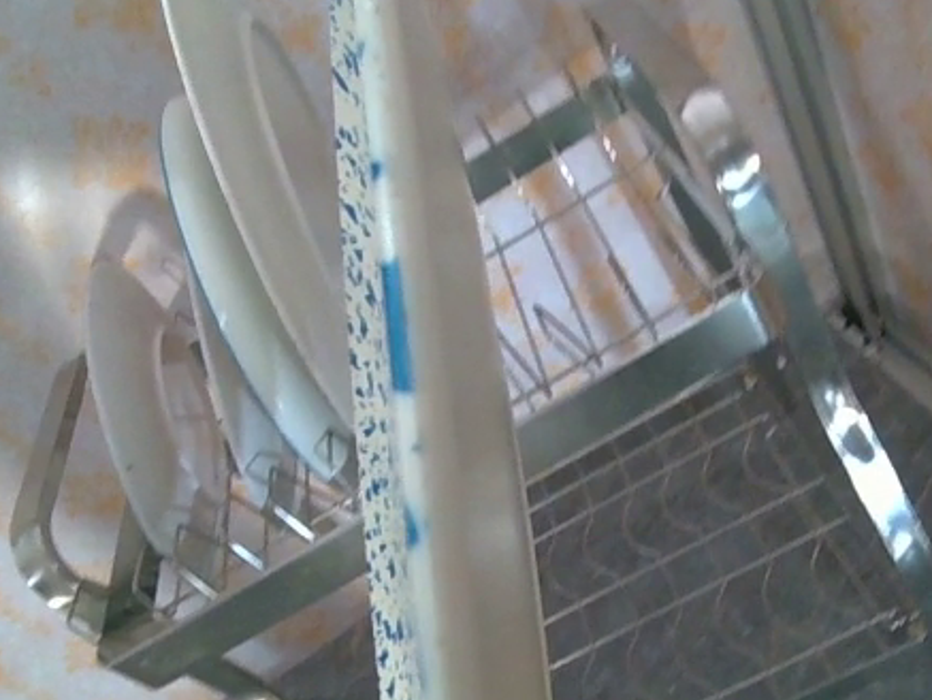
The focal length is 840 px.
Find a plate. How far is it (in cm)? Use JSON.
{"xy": [248, 327], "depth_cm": 32.3}
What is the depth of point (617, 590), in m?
0.669
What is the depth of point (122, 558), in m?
0.447
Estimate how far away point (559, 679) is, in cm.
64.9
